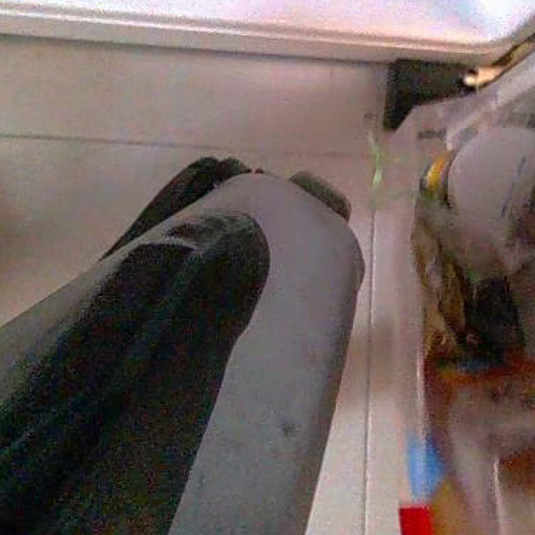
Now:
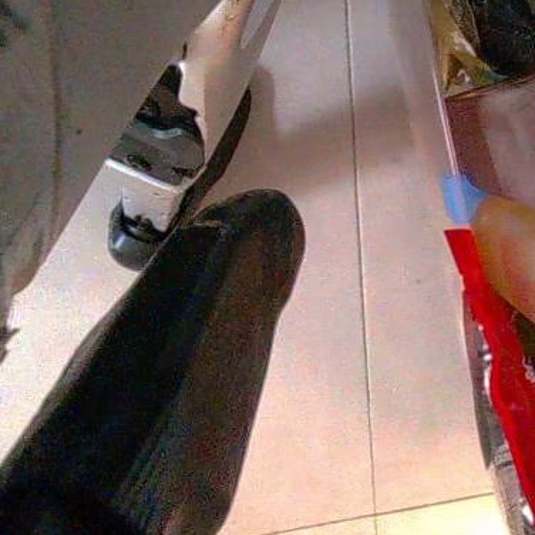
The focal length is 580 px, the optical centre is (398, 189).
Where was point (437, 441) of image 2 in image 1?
out of view
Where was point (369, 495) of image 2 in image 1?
out of view
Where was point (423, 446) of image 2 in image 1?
out of view
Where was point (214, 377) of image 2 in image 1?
on the gripper
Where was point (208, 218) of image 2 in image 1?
on the gripper
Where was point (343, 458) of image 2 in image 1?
out of view
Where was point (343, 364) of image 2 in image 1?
out of view
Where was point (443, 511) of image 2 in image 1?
out of view
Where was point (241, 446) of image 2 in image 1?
on the gripper
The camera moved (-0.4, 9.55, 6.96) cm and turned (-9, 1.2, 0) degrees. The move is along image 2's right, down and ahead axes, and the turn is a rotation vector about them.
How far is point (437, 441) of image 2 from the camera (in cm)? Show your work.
Same point in image 1: out of view, so can't triangulate
Estimated depth ≈ 64.7 cm
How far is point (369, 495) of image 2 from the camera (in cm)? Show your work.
Same point in image 1: out of view, so can't triangulate
Estimated depth ≈ 63.2 cm
